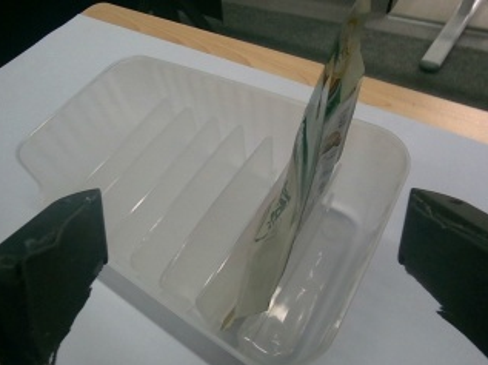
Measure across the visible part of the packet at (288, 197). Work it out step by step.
Physical size ≈ 16.1 cm
Edge pixels: (219, 328), (361, 61)
Size in the image = √((361 − 219)² + (328 − 61)²) = 302 px
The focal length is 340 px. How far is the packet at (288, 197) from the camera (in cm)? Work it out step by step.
Depth = focal length × physical size ÷ size in the image = 340 × 16.1 ÷ 302 = 18.1 cm
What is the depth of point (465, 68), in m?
1.174
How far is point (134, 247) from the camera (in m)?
0.220
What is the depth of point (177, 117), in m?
0.270
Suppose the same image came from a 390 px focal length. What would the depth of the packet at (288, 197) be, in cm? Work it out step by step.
Depth = focal length × physical size ÷ size in the image = 390 × 16.1 ÷ 302 = 20.8 cm
